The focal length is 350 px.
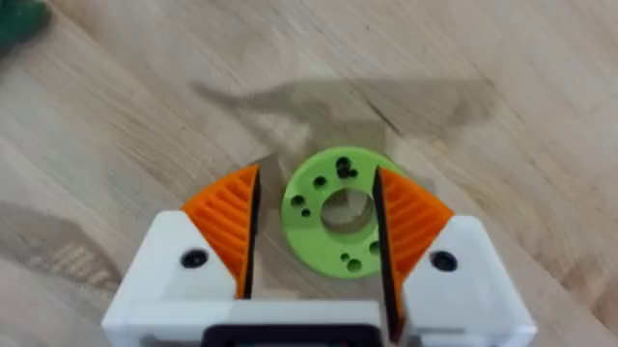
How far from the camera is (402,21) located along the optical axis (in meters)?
0.236

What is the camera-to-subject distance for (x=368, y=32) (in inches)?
9.27

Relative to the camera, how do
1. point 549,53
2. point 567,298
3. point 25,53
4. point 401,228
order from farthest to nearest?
1. point 567,298
2. point 549,53
3. point 25,53
4. point 401,228

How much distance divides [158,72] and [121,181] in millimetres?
78

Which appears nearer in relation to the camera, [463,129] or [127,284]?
[127,284]

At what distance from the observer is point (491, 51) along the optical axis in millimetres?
243

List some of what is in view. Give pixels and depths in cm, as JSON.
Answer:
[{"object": "vegetable", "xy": [332, 208], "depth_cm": 25.2}]

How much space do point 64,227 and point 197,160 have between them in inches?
4.06

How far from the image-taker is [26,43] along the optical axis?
222mm

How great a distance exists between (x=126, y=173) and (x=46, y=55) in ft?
0.288

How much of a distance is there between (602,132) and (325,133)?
0.202 m

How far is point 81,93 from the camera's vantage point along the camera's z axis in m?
0.229

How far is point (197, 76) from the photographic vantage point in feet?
0.764

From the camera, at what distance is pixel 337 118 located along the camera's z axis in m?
0.243

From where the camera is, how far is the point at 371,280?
26.2cm

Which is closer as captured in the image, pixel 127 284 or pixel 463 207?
pixel 127 284

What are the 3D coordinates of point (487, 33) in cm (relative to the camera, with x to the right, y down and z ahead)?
(11.9, -9.3, 24.0)

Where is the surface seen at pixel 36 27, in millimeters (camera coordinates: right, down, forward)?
(-173, -89, 221)
